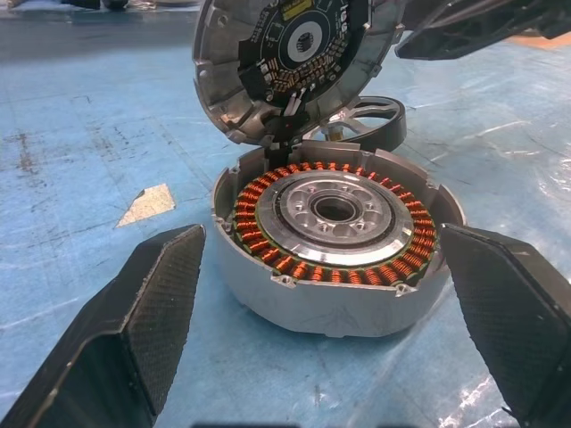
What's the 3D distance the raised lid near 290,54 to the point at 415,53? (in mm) My estimate is 97mm.
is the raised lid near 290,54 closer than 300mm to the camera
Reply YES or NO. YES
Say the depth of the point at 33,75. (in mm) Around 312mm.
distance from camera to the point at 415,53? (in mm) Its depth is about 196mm.
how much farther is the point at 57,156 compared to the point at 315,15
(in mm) Around 80mm deeper.
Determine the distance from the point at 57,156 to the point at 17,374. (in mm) 143mm
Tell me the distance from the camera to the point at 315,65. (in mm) Its depth is about 146mm.
